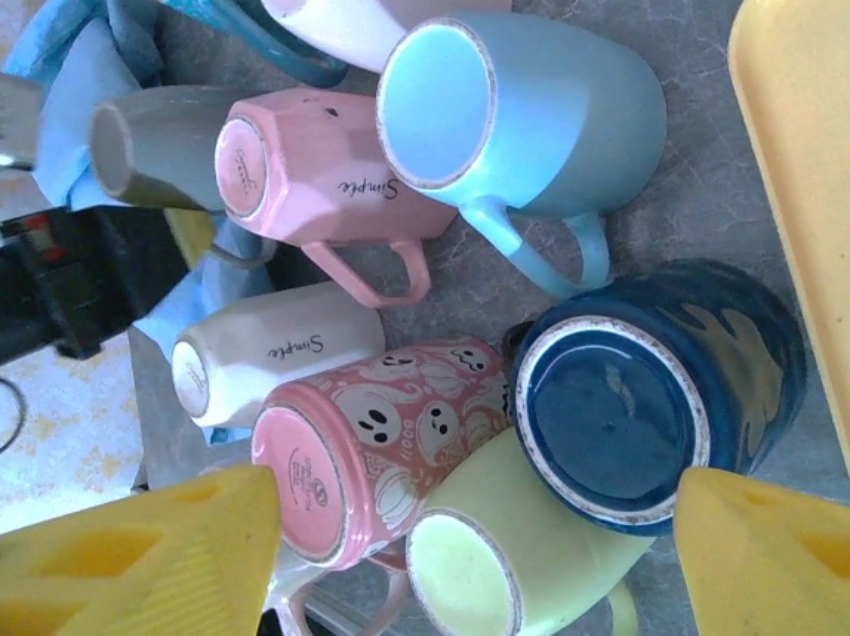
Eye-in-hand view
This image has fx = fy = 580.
Operator: If a detector's box for the navy mug at <667, 370> landed squarely on the pale green mug at <505, 562>, is the box displaced to the right or left of where it belongs?
Robot: Left.
Operator: Taking horizontal pixel position as a number rising toward the right, does the pale green mug at <505, 562> score higher than the navy mug at <667, 370>?
Robot: No.
